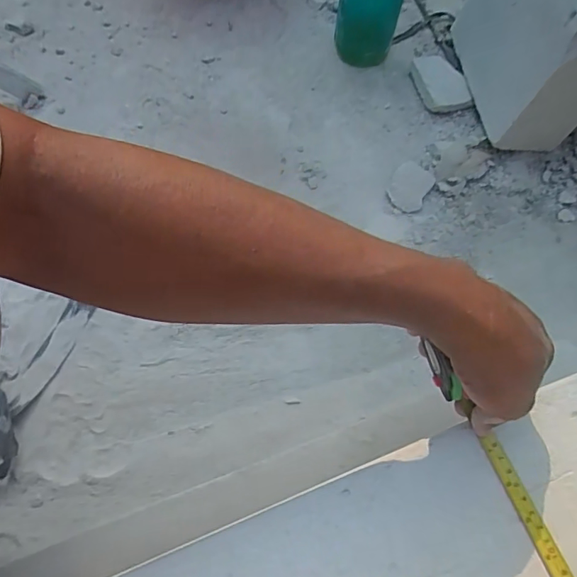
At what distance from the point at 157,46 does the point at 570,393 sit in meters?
0.818

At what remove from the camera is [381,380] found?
23.27 inches

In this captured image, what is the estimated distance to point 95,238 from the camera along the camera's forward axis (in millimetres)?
225

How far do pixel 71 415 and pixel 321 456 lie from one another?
0.998 feet

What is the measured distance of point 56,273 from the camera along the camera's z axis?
0.762ft

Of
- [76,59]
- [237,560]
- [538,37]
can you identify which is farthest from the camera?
[76,59]

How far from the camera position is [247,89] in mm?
761

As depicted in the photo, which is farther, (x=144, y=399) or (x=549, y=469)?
(x=144, y=399)

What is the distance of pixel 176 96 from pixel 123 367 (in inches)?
18.24

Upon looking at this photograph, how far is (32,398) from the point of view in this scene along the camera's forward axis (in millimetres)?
567

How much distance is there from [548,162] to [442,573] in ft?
2.051

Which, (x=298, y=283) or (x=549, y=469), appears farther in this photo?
(x=549, y=469)

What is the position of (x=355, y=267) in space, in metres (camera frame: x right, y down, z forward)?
(0.035, -0.011, 0.253)

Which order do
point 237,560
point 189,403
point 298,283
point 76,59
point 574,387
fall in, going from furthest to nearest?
1. point 76,59
2. point 189,403
3. point 574,387
4. point 237,560
5. point 298,283

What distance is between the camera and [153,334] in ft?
1.988

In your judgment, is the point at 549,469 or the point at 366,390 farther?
the point at 366,390

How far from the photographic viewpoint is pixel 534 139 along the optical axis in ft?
2.308

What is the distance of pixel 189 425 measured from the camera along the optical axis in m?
0.561

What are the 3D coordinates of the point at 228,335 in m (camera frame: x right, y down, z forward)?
(-0.075, 0.059, 0.608)

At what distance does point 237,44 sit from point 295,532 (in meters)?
0.744

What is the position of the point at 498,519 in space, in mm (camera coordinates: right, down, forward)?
(151, 166, 347)

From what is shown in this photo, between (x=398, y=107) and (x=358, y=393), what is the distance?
473mm

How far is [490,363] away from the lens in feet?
0.914
